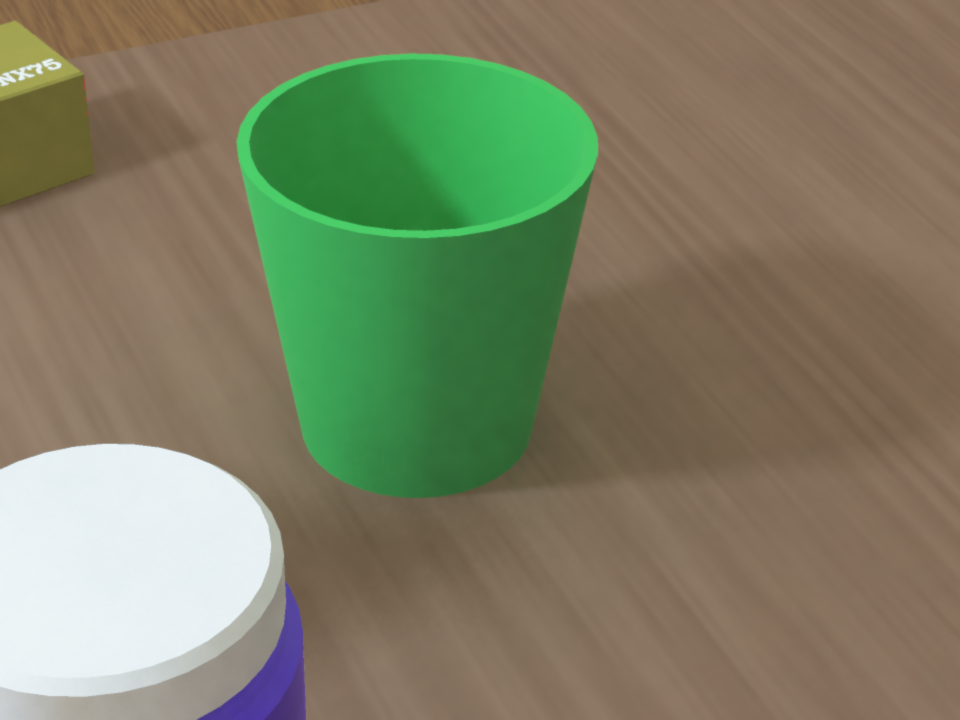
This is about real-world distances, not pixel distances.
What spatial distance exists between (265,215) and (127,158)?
188 mm

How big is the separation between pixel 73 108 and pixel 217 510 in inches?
12.62

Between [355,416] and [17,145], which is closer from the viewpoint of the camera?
[355,416]

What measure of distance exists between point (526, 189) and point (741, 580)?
116 millimetres

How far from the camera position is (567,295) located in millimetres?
621

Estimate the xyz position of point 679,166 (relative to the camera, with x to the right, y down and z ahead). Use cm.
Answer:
(6.4, -6.2, 68.1)

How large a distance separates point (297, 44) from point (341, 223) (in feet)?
0.88

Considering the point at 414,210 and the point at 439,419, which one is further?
the point at 414,210

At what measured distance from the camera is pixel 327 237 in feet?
1.60

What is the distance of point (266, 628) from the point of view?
0.34 meters

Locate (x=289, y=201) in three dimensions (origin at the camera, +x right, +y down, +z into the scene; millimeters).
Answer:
(-44, -37, 494)

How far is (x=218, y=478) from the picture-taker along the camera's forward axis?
36.5 cm

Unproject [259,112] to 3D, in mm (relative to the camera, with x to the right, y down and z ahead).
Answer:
(-55, -61, 527)

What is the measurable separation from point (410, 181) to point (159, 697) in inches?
10.18

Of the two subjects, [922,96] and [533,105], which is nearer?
[533,105]

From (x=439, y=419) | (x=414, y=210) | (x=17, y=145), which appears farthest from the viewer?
(x=17, y=145)

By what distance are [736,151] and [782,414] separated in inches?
5.48

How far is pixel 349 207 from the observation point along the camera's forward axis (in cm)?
56.4

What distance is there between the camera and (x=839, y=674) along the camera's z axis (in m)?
0.50

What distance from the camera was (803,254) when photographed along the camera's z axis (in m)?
0.64

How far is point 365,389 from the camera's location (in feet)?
1.71

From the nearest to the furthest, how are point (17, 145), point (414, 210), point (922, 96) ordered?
point (414, 210) → point (17, 145) → point (922, 96)

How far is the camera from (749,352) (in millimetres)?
600
